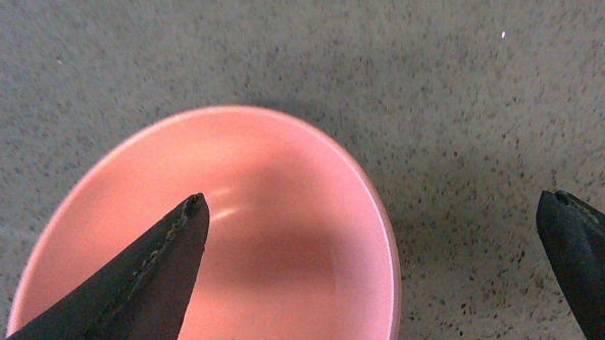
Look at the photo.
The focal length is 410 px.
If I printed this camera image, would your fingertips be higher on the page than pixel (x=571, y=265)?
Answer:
yes
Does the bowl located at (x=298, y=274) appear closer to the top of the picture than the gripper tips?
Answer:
no
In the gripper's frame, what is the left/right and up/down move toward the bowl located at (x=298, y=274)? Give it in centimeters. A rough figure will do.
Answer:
2 cm to the left, 9 cm down
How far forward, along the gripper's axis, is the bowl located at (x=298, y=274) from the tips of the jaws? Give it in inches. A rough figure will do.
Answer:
2 in
